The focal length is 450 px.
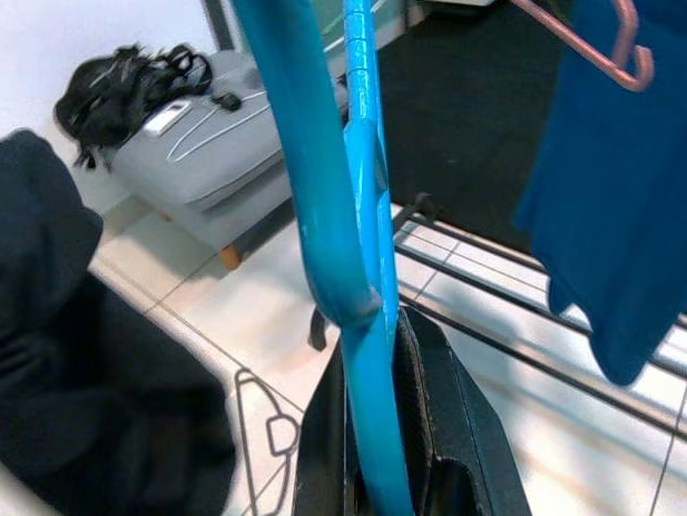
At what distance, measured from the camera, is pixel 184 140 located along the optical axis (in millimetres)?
1092

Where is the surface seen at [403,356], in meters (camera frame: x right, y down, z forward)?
(0.011, 0.017, 0.081)

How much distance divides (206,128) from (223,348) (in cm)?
53.9

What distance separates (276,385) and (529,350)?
537 millimetres

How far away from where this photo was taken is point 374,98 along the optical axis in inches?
4.24

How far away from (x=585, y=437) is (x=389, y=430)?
90.3 centimetres

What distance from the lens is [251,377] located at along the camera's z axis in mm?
1000

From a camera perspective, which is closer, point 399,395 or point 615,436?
point 399,395

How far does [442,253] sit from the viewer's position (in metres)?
1.17

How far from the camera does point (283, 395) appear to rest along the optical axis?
95.9 centimetres

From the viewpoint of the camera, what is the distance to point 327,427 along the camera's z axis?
0.07 meters

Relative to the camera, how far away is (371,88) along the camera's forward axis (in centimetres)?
11.0

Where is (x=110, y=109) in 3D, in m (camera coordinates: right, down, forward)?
(-0.571, -0.363, 1.099)

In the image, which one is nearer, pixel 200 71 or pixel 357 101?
pixel 357 101

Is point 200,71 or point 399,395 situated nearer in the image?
point 399,395

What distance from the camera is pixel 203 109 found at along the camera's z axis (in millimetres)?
1182

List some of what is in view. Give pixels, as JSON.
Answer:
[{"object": "blue hanger", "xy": [342, 202]}, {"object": "wire hanger", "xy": [271, 419]}]

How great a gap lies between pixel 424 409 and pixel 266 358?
0.99 m
